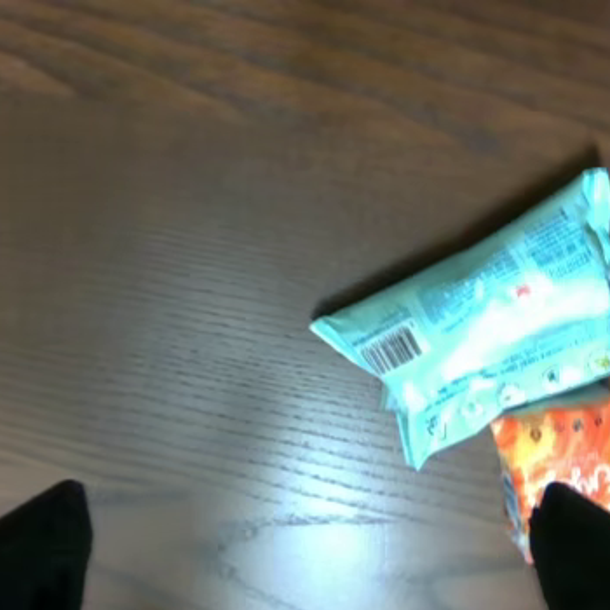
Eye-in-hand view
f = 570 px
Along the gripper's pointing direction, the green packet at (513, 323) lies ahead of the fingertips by 13 centimetres.
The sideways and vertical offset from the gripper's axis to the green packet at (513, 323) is 8 centimetres right and 3 centimetres down.
